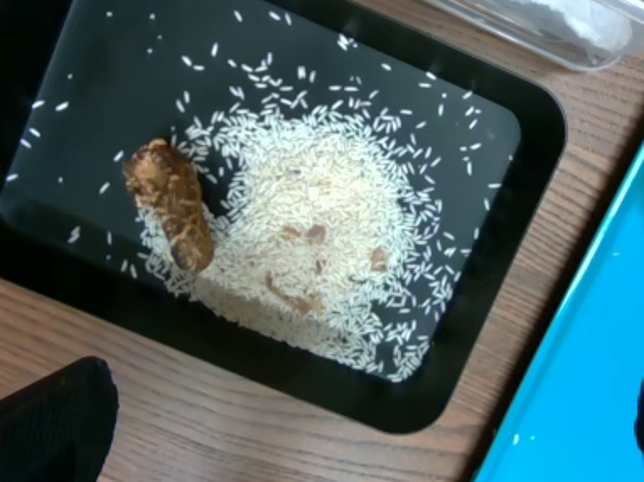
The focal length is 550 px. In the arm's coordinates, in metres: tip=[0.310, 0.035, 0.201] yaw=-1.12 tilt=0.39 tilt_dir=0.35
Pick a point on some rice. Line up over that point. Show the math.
Rice: pixel (319, 230)
Spot straight below the gripper: (362, 231)
Offset right in the picture ≈ -0.023 m
Offset up in the picture ≈ 0.001 m
Picture right, in the arm's axes = (cos(yaw), sin(yaw)) = (cos(-1.12), sin(-1.12)) = (0.436, -0.900)
Picture up, in the arm's axes = (-sin(yaw), cos(yaw)) = (0.900, 0.436)
Move = offset right * picture right + offset up * picture up = -0.023 * (0.436, -0.900) + 0.001 * (0.900, 0.436) = (-0.009, 0.021) m
New position = tip + move = (0.310, 0.035) + (-0.009, 0.021) = (0.301, 0.056) m
Distance to move = sqrt((-0.009)^2 + 0.021^2) = 0.023 m
Lined up before moving (within 0.02 m)? 0.023 >= 0.02, so no
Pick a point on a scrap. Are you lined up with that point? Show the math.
Scrap: pixel (172, 203)
Spot straight below the gripper: (362, 231)
Offset right in the picture ≈ -0.092 m
Offset up in the picture ≈ 0.017 m
Picture right, in the arm's axes = (cos(yaw), sin(yaw)) = (cos(-1.12), sin(-1.12)) = (0.436, -0.900)
Picture up, in the arm's axes = (-sin(yaw), cos(yaw)) = (0.900, 0.436)
Move = offset right * picture right + offset up * picture up = -0.092 * (0.436, -0.900) + 0.017 * (0.900, 0.436) = (-0.025, 0.090) m
New position = tip + move = (0.310, 0.035) + (-0.025, 0.090) = (0.285, 0.125) m
Distance to move = sqrt((-0.025)^2 + 0.090^2) = 0.093 m
Lined up (within 0.02 m)? 0.093 >= 0.02, so no
